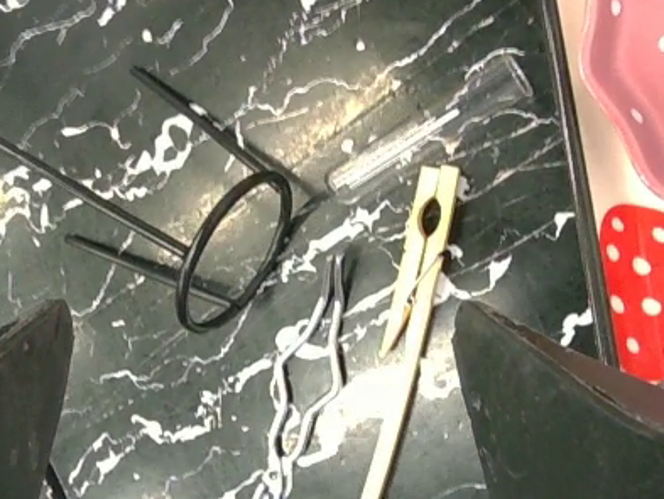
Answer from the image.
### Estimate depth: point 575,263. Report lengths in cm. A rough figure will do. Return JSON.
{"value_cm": 29}

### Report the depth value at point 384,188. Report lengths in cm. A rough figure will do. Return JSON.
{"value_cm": 32}

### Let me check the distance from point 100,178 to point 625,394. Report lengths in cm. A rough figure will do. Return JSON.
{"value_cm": 34}

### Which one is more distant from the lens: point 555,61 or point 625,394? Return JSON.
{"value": "point 555,61"}

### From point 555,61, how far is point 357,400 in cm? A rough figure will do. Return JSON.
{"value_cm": 18}

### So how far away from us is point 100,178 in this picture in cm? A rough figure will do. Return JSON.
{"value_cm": 37}

